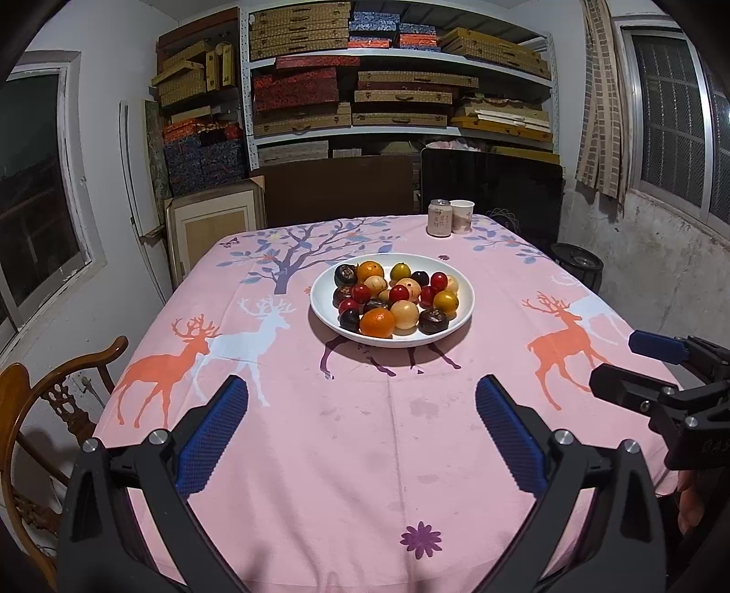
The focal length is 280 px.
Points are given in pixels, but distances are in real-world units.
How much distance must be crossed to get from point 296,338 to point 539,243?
182.0 cm

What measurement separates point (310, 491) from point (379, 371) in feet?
0.556

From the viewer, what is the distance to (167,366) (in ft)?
1.085

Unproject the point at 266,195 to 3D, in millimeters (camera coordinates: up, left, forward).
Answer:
(587, 523, 1421)

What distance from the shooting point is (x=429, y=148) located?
1290mm

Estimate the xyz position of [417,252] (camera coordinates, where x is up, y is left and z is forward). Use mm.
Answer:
(111, -132, 634)

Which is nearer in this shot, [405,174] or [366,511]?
[366,511]

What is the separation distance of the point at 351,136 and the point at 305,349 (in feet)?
4.652

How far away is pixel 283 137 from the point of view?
4.273 feet

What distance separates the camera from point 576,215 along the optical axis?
1.395m

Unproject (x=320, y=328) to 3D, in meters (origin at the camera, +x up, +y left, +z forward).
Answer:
(-0.042, 0.061, 0.415)

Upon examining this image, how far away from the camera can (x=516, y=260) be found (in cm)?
57.6

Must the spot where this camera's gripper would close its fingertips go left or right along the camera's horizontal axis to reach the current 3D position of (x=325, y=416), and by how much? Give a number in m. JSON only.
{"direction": "left", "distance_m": 0.038}

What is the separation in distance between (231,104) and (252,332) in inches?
76.59

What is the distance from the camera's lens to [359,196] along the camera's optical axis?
1480 mm

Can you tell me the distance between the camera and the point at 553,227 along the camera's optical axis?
61.02 inches

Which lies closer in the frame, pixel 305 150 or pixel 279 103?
pixel 279 103

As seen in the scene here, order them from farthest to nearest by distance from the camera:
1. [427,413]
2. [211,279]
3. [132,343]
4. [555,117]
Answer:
[555,117] > [132,343] > [211,279] > [427,413]

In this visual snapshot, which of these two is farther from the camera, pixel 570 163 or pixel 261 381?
pixel 570 163

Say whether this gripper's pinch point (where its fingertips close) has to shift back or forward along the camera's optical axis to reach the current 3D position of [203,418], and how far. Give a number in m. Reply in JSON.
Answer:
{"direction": "back", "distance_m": 0.052}

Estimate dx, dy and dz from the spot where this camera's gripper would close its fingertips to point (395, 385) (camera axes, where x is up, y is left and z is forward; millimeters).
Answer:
(-65, -41, 189)

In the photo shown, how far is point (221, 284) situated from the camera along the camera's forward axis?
1.748 feet

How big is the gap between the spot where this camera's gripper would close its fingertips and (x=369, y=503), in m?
0.158

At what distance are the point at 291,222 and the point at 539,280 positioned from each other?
51.92 inches

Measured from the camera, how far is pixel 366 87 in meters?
1.220

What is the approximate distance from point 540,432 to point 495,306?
0.411 m

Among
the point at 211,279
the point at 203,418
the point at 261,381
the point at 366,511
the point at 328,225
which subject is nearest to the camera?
the point at 203,418
